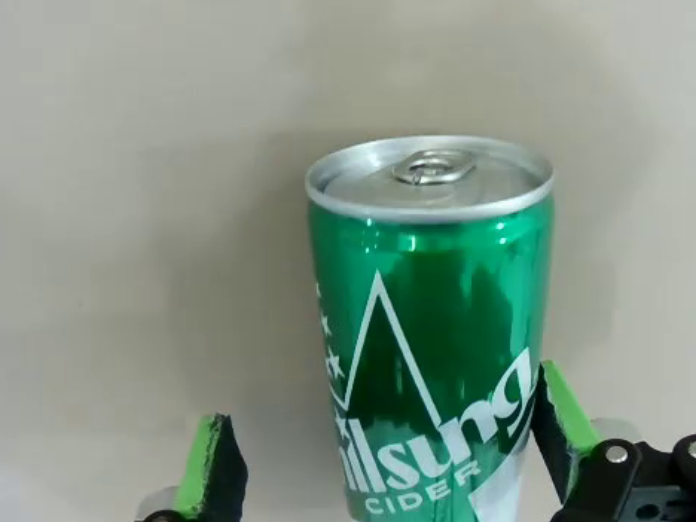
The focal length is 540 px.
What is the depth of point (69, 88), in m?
0.12
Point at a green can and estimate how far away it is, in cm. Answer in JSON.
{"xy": [430, 226], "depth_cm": 8.9}
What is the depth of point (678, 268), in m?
0.16
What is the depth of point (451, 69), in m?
0.13
